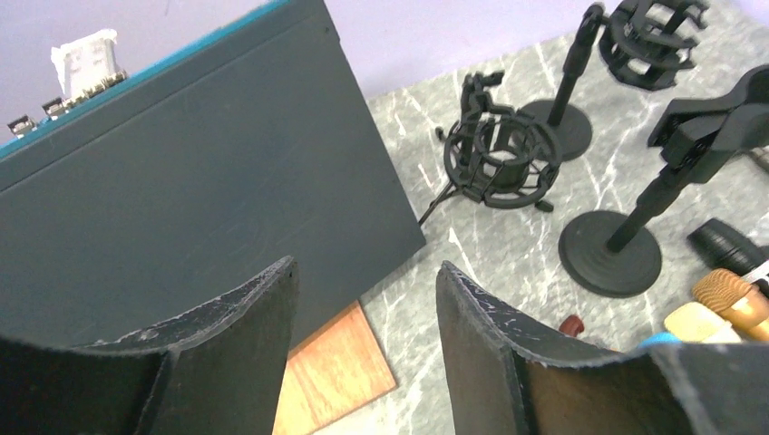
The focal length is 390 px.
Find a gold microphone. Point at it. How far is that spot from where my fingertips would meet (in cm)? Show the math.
Where the fingertips would meet: at (367, 266), depth ≈ 14.9 cm
Gold microphone: at (733, 296), depth ≈ 38.2 cm
Forward = object depth − fingertip depth = 38.2 − 14.9 = 23.3 cm
Right of the fingertips ≈ 35.1 cm
Down from the fingertips ≈ 5.8 cm
Straight-line distance = √(forward² + right² + down²) = √(23.3² + 35.1² + 5.8²) = 42.5 cm
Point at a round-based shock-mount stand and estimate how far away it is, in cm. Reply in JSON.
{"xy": [618, 274], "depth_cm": 43.3}
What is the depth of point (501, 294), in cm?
45.3
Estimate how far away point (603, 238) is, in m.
0.45
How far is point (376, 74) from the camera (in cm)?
61.4
